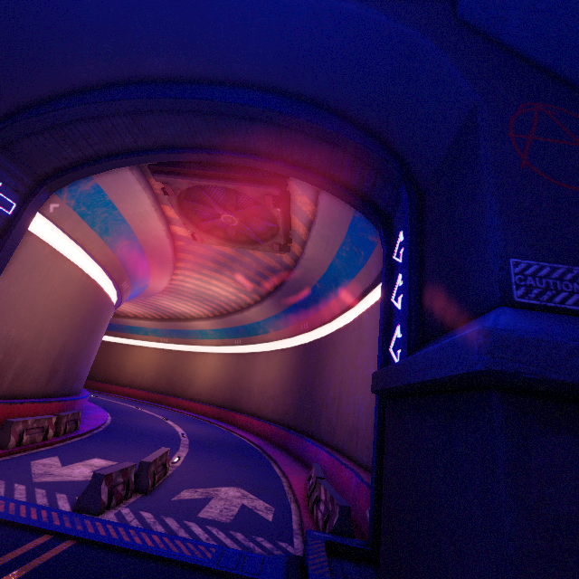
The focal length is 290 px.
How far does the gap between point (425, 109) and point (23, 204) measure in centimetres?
1320

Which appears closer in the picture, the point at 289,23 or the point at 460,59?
the point at 460,59

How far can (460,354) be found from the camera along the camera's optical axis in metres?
3.05

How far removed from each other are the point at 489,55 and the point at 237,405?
1256 inches

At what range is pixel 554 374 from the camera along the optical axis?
103 inches

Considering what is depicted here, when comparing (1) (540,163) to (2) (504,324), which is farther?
(1) (540,163)

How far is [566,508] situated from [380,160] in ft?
25.3

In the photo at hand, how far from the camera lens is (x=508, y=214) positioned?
4098mm

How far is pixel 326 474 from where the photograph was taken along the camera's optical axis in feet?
42.1

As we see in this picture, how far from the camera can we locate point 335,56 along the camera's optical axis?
287 inches

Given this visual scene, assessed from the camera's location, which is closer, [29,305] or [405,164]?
[405,164]

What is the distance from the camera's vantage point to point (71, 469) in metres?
9.50

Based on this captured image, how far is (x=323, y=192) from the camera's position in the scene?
11.4 meters

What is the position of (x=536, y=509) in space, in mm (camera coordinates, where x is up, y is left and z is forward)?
(-1892, -2117, 2486)

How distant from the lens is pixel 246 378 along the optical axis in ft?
103

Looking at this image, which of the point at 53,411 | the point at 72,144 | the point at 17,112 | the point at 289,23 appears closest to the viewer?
the point at 289,23

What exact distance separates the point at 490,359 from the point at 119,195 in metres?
15.1

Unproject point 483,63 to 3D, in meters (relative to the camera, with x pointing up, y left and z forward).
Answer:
(4.14, -3.56, 5.31)

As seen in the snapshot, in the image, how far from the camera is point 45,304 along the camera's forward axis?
42.3ft

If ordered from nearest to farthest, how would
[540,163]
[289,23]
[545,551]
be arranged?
[545,551]
[540,163]
[289,23]

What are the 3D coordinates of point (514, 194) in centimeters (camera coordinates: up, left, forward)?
(138, -328, 422)

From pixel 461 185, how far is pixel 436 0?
4.35 meters

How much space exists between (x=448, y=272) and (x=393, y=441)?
339 centimetres
